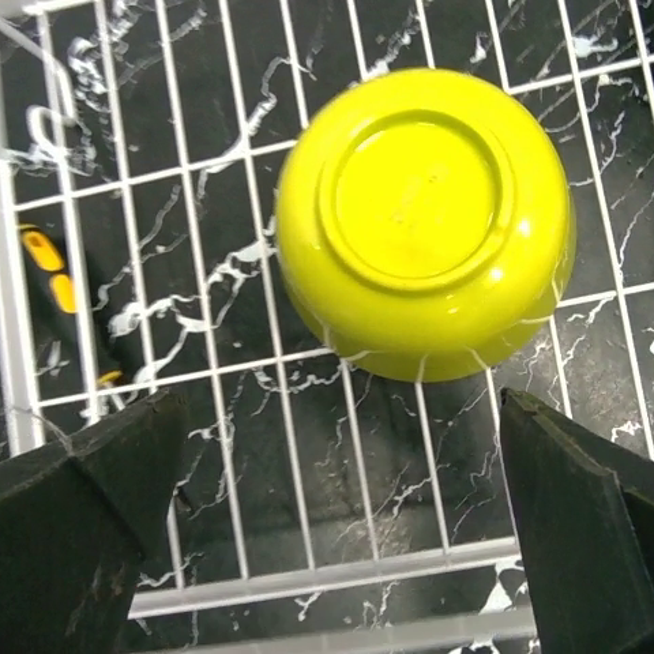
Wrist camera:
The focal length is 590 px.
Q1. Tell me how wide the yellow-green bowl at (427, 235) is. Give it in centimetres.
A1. 9.2 cm

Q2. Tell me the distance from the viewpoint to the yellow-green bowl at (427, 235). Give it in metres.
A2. 0.178 m

